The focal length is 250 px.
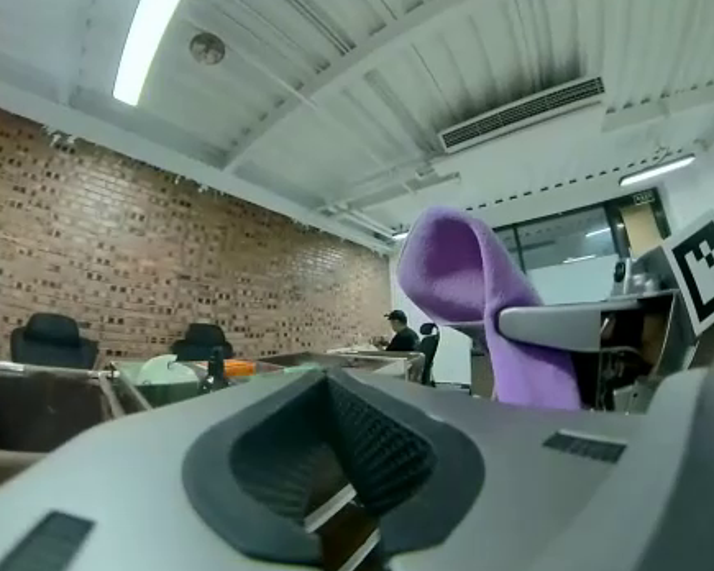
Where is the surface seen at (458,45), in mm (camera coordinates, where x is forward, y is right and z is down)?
(1924, 1243, -2646)

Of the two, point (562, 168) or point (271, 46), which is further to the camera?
point (562, 168)

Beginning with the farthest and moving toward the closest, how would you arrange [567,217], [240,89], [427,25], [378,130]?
[567,217] → [378,130] → [240,89] → [427,25]

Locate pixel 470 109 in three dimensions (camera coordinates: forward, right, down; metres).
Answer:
(2.854, 1.693, -2.450)

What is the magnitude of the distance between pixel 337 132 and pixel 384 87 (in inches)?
37.25

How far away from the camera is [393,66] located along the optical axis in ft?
7.304

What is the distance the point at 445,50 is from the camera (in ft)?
6.540

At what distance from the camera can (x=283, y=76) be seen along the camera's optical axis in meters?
2.304

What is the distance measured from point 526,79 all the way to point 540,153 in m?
1.290

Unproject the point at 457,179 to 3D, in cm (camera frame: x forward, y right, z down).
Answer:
(392.6, 178.0, -178.9)

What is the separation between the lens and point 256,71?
211.9cm

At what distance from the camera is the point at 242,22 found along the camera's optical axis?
60.17 inches

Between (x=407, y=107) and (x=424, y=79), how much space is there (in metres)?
0.480

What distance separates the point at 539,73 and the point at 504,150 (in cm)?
123.0

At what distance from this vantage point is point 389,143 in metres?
3.541

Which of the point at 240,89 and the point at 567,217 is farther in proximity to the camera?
the point at 567,217

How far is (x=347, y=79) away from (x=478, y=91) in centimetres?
182.5

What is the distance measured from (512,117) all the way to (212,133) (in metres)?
4.411

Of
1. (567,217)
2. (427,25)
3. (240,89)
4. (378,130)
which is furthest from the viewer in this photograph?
(567,217)

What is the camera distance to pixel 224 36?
1610 mm

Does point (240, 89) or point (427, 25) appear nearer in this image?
point (427, 25)

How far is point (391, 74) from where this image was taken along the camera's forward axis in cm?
233.4

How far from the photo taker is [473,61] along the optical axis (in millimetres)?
2115
